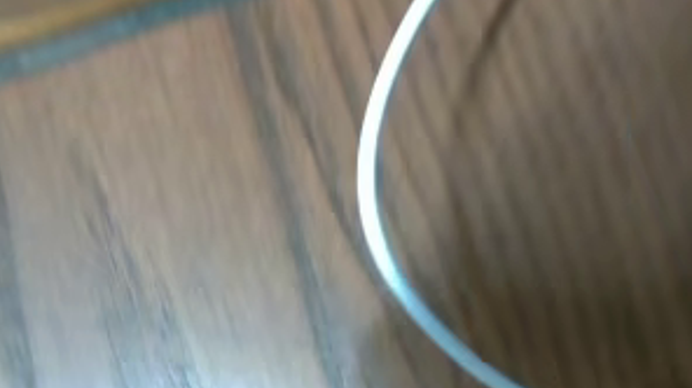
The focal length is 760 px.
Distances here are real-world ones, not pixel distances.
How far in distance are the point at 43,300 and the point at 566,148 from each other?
12.2 centimetres

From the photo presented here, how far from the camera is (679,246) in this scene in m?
0.159

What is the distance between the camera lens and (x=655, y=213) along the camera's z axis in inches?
6.31

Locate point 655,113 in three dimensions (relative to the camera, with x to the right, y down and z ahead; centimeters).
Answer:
(6.6, -1.7, 16.3)

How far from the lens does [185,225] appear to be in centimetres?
17.2

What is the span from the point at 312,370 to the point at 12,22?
0.335 feet

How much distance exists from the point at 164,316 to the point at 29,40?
0.234ft

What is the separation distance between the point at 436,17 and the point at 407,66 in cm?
1.3

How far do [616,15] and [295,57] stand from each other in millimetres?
70

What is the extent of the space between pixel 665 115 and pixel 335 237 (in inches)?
2.94

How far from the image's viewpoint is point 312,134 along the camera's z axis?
172 millimetres

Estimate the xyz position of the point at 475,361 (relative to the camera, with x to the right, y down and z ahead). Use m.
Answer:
(0.027, 0.035, 0.159)

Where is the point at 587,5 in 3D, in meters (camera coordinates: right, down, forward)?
(0.052, -0.040, 0.169)

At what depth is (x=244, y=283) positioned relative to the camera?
16.9cm

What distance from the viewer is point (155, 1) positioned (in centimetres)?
17.9

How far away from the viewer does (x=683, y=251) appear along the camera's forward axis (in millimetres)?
158

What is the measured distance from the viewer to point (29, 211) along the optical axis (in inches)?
6.97

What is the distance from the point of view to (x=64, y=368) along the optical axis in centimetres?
17.0
